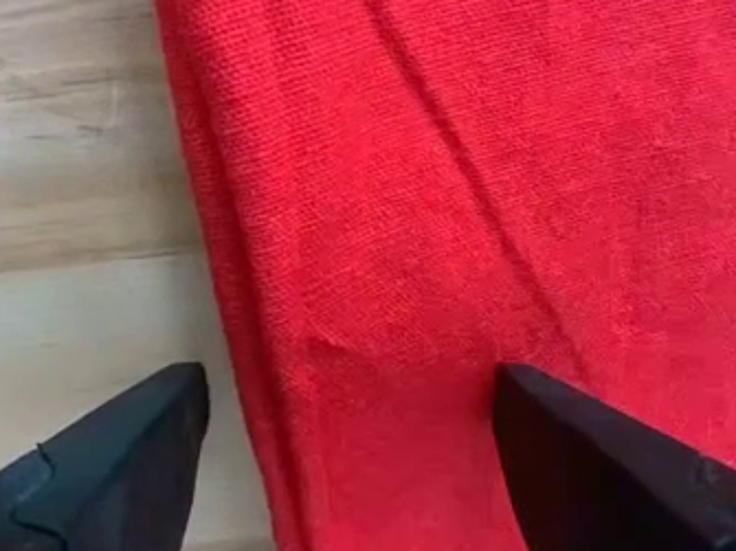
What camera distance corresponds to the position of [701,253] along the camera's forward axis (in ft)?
0.397

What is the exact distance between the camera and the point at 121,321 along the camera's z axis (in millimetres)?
101

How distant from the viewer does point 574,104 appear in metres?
0.108

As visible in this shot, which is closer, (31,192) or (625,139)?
(31,192)

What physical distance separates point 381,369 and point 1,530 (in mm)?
62

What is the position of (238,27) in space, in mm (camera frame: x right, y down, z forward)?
(-16, -31, 87)

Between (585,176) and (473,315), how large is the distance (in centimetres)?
2.7

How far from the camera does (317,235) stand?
100 millimetres

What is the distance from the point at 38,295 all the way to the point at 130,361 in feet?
0.054

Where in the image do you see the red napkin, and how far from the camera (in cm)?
(572, 135), 11.0 cm

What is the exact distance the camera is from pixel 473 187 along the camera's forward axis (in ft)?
0.351

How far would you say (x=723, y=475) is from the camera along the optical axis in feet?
0.244

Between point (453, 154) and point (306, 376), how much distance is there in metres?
0.039

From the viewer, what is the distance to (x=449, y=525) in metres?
0.122

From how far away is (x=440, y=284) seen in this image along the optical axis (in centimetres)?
10.9

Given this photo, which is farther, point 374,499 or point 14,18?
point 374,499

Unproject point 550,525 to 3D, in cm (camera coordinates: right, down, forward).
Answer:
(2.2, 3.1, 8.9)
